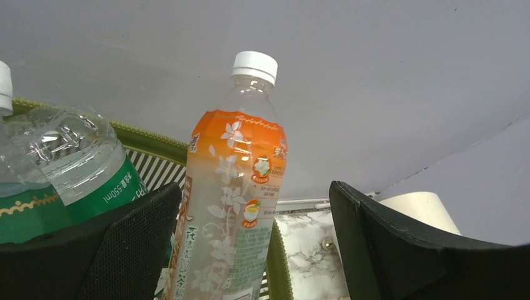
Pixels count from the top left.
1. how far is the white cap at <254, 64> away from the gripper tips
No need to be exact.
8 cm
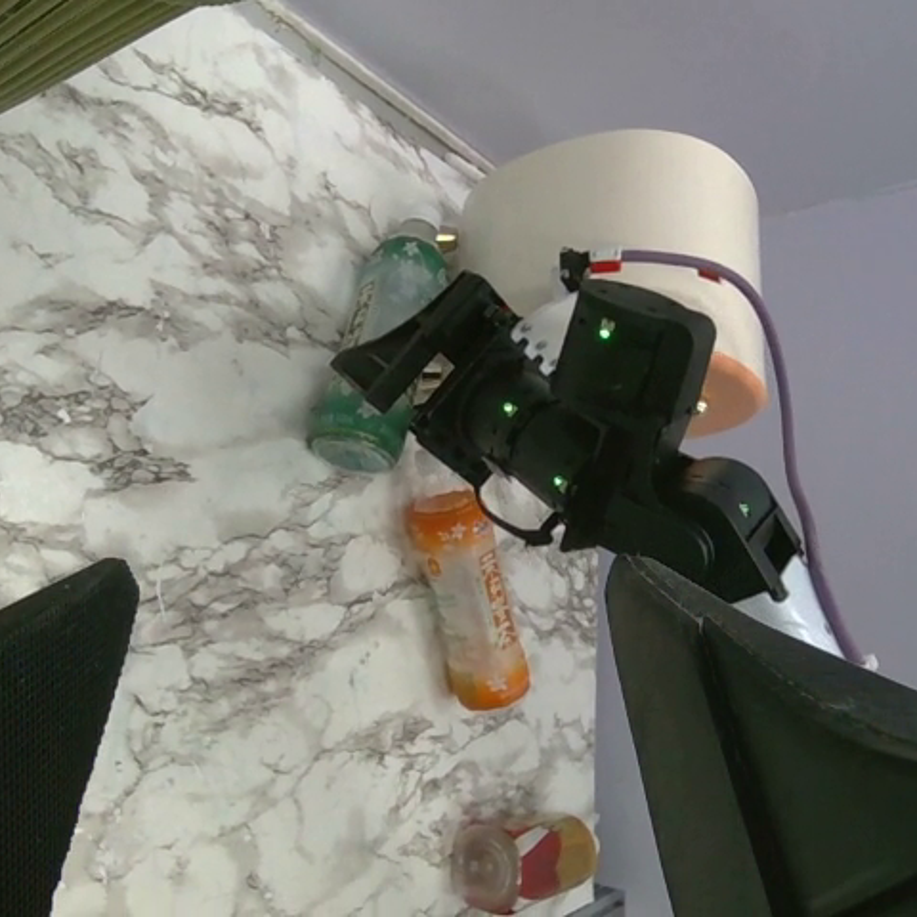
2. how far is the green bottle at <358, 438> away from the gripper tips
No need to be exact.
41 cm
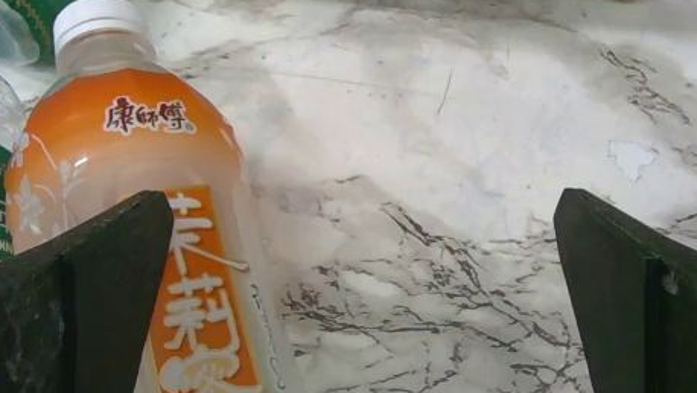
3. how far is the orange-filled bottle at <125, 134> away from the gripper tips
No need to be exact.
6 cm
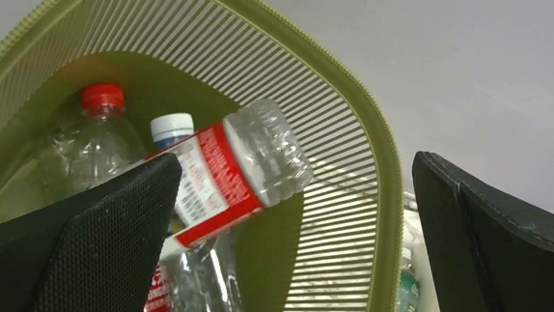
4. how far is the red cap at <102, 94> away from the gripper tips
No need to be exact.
26 cm
